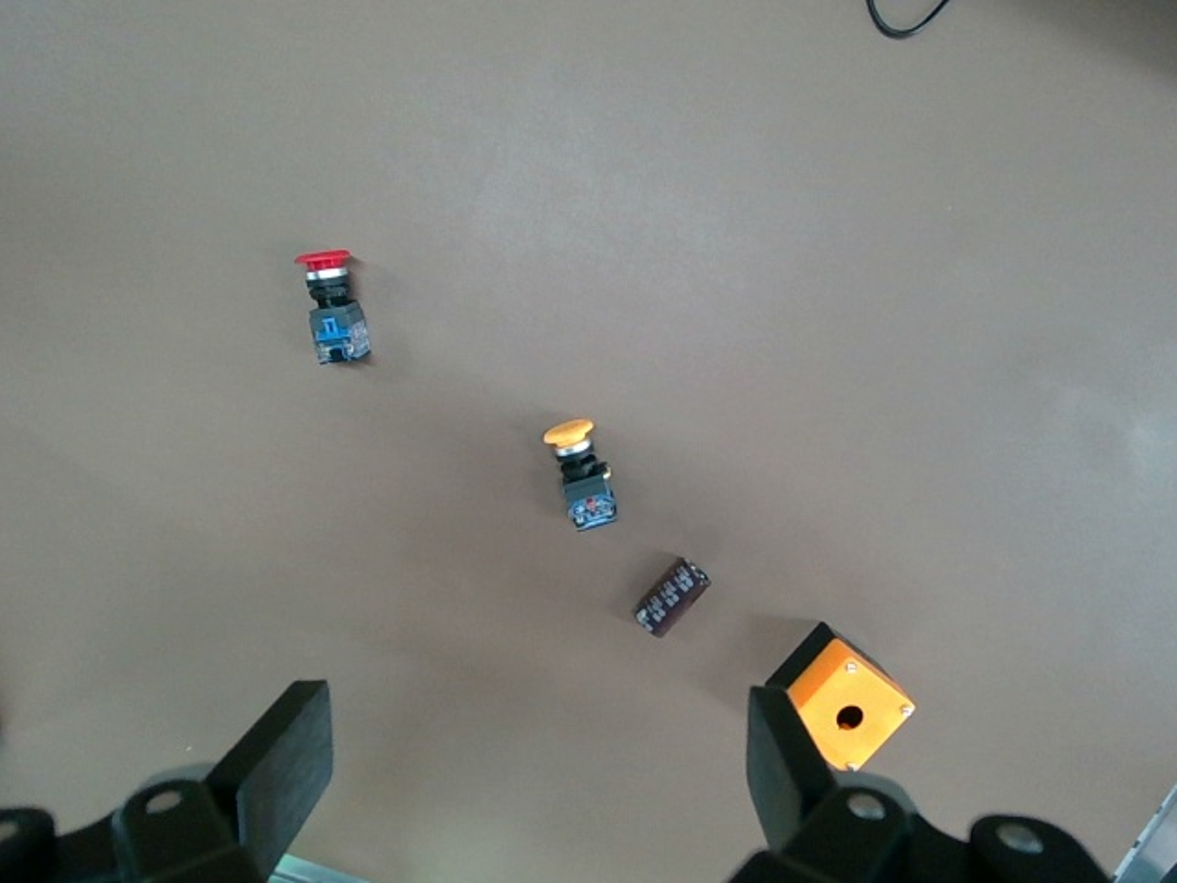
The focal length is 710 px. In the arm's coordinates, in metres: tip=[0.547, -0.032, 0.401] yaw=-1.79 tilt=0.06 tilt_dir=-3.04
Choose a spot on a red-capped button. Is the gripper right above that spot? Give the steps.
Red-capped button: pixel (333, 258)
Spot straight below the gripper: (564, 438)
Offset right in the image ~ -0.160 m
Offset up in the image ~ 0.132 m
Image right, in the arm's axes = (cos(yaw), sin(yaw)) = (cos(-1.79), sin(-1.79)) = (-0.217, -0.976)
Image up, in the arm's axes = (-sin(yaw), cos(yaw)) = (0.976, -0.217)
Move = offset right * image right + offset up * image up = -0.160 * (-0.217, -0.976) + 0.132 * (0.976, -0.217) = (0.164, 0.128) m
Target = tip + move = (0.547, -0.032) + (0.164, 0.128) = (0.711, 0.096) m
Length of the move = sqrt(0.164**2 + 0.128**2) = 0.208 m
Lined up (within 0.02 m)? 0.208 >= 0.02, so no
